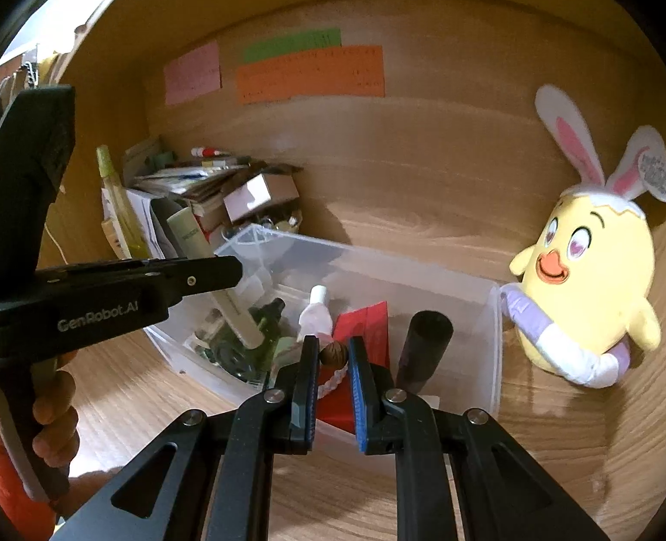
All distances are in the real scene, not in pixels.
The distance from the point at (479, 154) to the point at (430, 340) is 22 cm.
In camera coordinates, the point at (326, 443) has a depth of 14 cm.
The depth of the point at (479, 154) is 24 cm.
The photo places the point at (492, 443) at a depth of 5 cm.
Comparing the point at (323, 444) with the nut @ (334, 354), the object at greater depth is the point at (323, 444).
